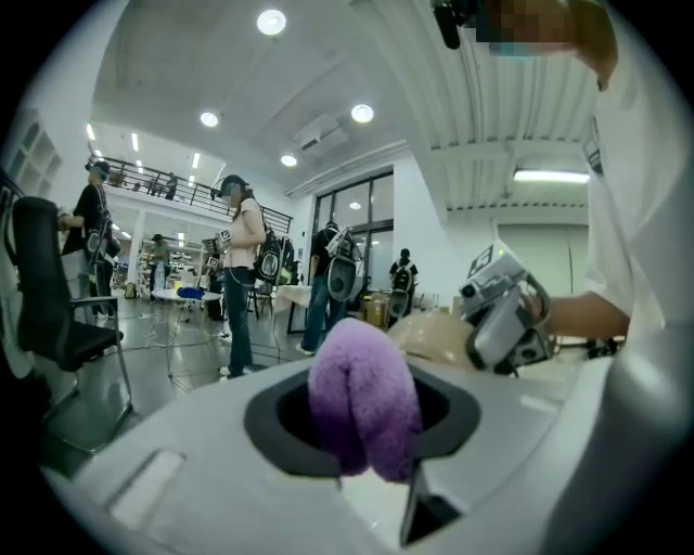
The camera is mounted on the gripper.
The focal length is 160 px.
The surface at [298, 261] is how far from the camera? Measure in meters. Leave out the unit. 5.78
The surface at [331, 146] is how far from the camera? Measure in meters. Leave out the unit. 4.39
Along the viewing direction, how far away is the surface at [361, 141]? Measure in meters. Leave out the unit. 4.28
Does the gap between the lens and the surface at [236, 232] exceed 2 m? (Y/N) N
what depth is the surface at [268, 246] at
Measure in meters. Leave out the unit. 1.09
